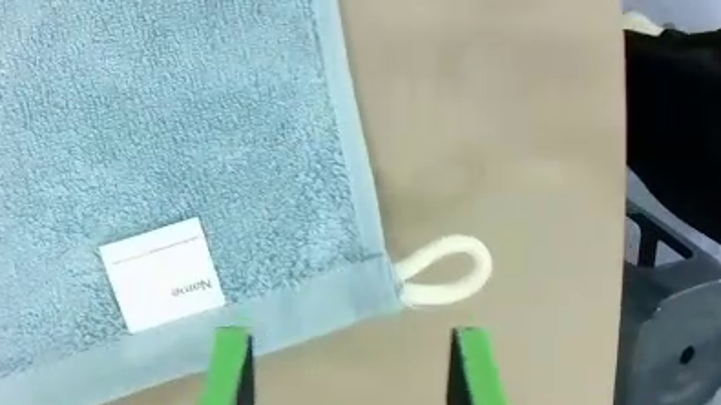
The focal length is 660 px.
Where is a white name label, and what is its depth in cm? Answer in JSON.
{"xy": [161, 270], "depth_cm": 20.2}
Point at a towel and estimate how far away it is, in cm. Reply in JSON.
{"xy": [55, 20], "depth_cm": 17.2}
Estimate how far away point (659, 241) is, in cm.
129.1
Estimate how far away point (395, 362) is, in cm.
23.7
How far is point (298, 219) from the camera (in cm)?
21.0
